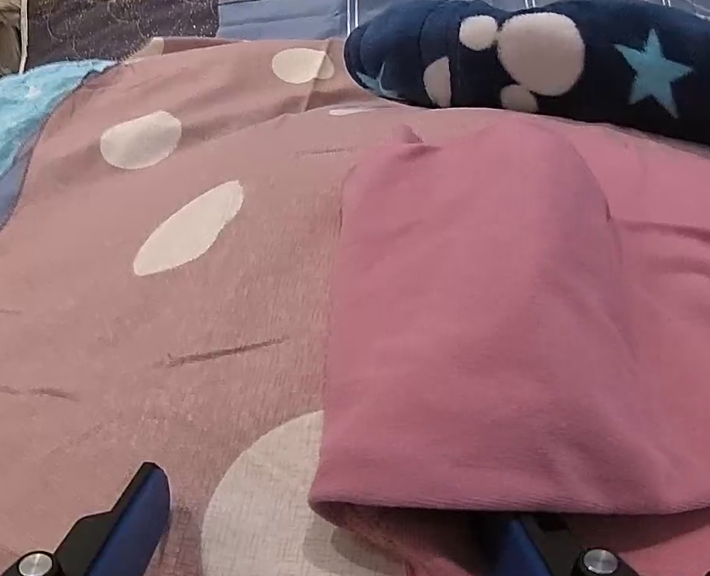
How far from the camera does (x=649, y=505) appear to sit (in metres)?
0.09

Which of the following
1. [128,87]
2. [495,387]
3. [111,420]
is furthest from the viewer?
[128,87]

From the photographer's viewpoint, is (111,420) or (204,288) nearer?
(111,420)

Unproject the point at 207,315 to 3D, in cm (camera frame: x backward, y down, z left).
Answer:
(-17.2, 1.0, 5.5)

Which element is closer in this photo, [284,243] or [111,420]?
[111,420]

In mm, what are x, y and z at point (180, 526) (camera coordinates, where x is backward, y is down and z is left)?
(-108, 62, 45)

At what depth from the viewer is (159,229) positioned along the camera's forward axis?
0.813 ft

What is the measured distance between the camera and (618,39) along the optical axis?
0.810 ft

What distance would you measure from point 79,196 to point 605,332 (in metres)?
0.34

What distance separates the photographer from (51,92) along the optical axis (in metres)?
0.40

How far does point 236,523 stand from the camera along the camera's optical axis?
108 mm

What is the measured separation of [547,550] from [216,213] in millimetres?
211

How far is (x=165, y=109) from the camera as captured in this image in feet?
1.27

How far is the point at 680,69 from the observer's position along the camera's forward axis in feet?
0.75

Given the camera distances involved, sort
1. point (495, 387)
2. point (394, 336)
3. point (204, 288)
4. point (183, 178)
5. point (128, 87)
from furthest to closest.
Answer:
point (128, 87), point (183, 178), point (204, 288), point (394, 336), point (495, 387)

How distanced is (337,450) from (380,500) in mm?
15

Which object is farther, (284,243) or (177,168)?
(177,168)

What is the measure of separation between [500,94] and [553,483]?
29.3cm

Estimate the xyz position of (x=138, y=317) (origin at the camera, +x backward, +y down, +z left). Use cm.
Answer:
(-18.4, 1.1, 8.9)

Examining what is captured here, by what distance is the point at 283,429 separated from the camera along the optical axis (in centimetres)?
12.9

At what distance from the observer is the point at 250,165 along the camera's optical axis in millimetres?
275

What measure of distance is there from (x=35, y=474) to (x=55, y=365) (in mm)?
58

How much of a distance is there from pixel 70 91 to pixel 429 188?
0.42 m
